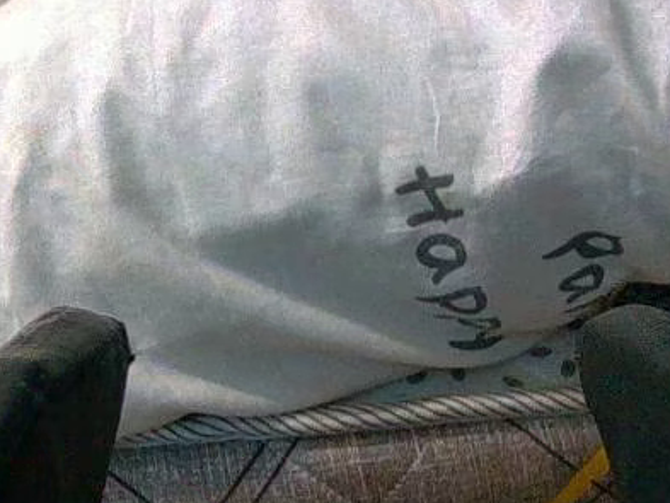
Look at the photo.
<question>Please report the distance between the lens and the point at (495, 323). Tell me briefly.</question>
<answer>In camera coordinates, the point at (495, 323) has a depth of 9.0 in.</answer>
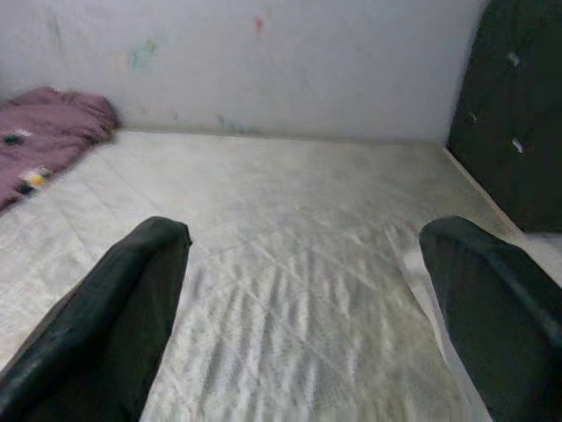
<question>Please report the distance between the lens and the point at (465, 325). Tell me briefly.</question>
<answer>In camera coordinates, the point at (465, 325) has a depth of 3.3 in.</answer>
